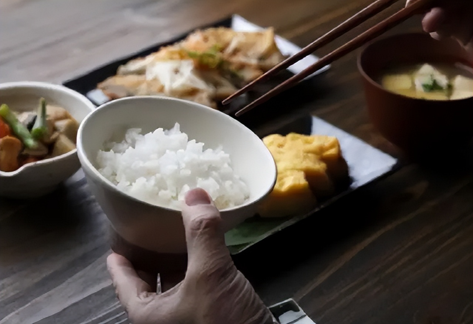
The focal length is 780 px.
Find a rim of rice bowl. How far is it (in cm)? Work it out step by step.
Position in the image: (136, 199)
Edges: (78, 139), (275, 168)
Apparent size = √((275 - 78)² + (168 - 139)²) = 199 px
True size ≈ 11.3 cm
Distance from the camera = focal length · true size / apparent size = 780 · 11.3 / 199 = 44.3 cm
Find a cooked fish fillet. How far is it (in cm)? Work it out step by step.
Position in the image: (198, 67)
Edges: (99, 88), (278, 48)
Apparent size = √((278 - 99)² + (88 - 48)²) = 183 px
True size ≈ 16.2 cm
Distance from the camera = focal length · true size / apparent size = 780 · 16.2 / 183 = 69.0 cm
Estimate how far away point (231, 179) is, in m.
0.475
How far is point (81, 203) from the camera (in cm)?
57.3
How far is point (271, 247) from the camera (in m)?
0.547
